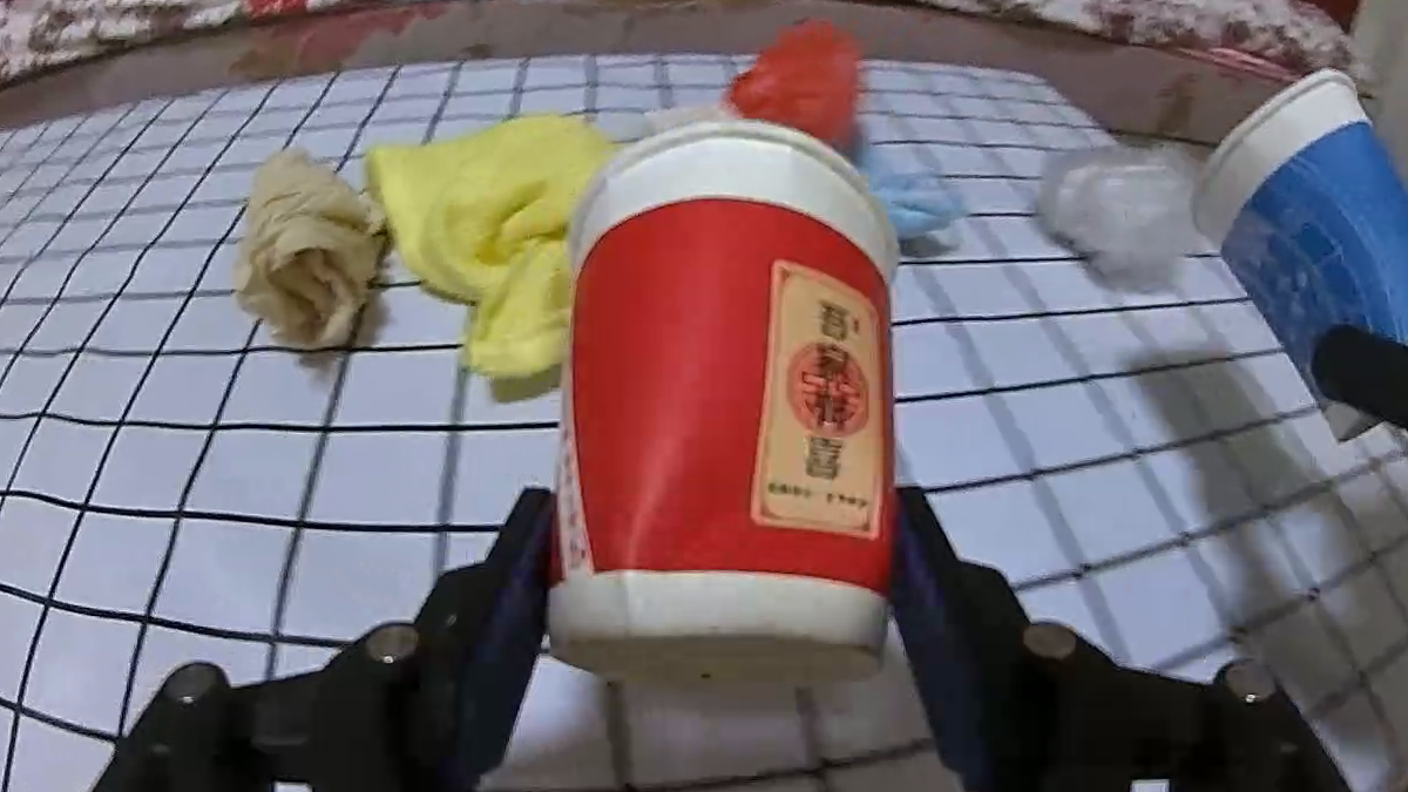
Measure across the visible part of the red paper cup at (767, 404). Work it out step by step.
Physical size ≈ 4.9 cm
Edge pixels: (564, 393), (891, 411)
Apparent size = √((891 − 564)² + (411 − 393)²) = 327 px
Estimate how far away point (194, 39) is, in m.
0.434
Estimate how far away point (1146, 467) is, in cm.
21.6
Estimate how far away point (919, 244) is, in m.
0.313
